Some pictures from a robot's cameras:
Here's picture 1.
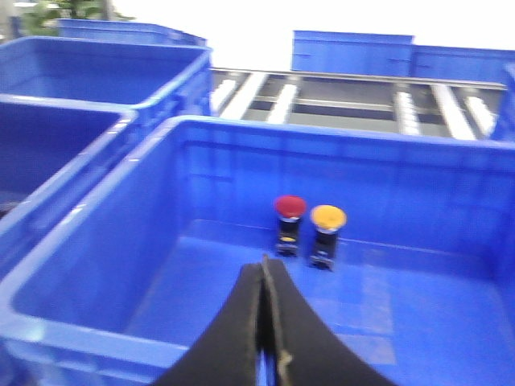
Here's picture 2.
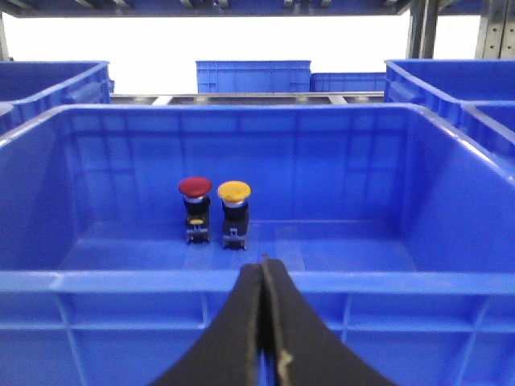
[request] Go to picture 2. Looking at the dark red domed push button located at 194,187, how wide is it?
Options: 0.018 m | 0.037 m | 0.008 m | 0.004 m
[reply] 0.037 m
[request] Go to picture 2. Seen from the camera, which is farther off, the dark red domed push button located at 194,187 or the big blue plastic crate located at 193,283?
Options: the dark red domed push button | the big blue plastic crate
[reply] the dark red domed push button
